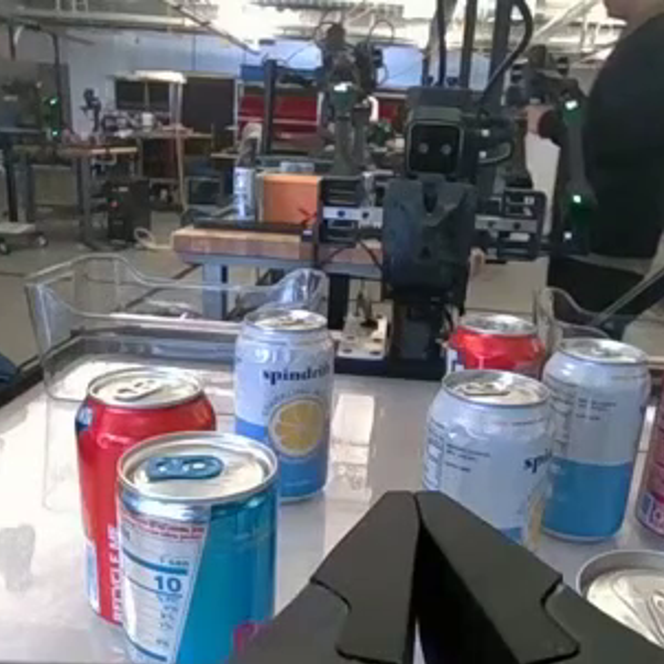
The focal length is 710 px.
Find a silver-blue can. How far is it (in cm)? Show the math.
Position in the image: (198, 476)
Opposite edges: (122, 549), (273, 549)
Size in pixels = 273 - 122 = 151 px
True size ≈ 5.0 cm
Depth = focal length · true size / size in pixels = 710 · 5.0 / 151 = 23.5 cm
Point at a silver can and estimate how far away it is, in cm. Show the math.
Position in the image: (491, 414)
Opposite edges: (428, 440), (547, 463)
Size in pixels = √((547 - 428)² + (463 - 440)²) = 121 px
True size ≈ 6.1 cm
Depth = focal length · true size / size in pixels = 710 · 6.1 / 121 = 35.8 cm
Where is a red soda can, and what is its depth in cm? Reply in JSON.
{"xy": [495, 341], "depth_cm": 47.8}
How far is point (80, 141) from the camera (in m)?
4.460
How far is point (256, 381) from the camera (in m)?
0.469
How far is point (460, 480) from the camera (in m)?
0.363
